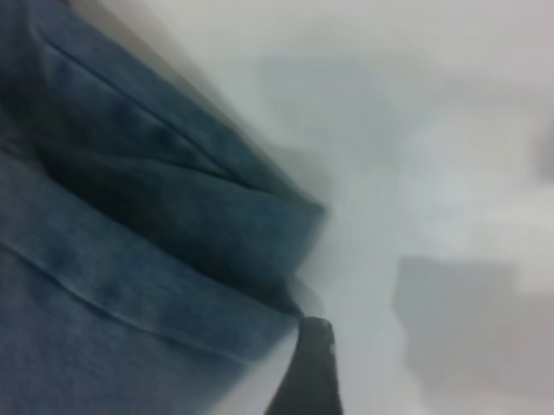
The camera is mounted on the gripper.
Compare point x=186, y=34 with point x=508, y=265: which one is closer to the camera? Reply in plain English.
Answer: It's point x=508, y=265.
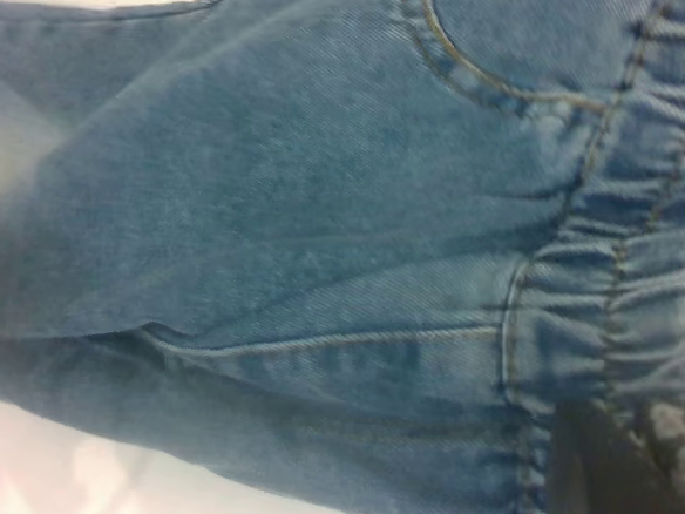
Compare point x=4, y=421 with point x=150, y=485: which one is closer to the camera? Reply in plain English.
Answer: It's point x=150, y=485.
